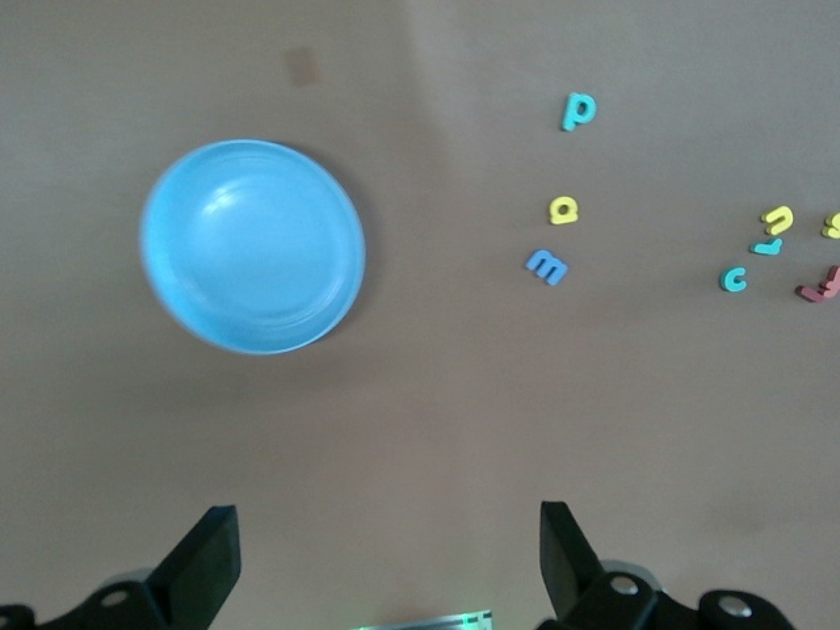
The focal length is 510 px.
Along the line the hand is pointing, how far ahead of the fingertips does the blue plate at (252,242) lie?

About 32.8 cm.

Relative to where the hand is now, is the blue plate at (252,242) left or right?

Left.

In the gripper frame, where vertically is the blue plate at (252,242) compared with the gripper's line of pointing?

10.8 cm up.

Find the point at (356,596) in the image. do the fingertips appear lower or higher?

Higher.

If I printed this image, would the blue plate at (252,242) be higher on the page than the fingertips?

Yes.

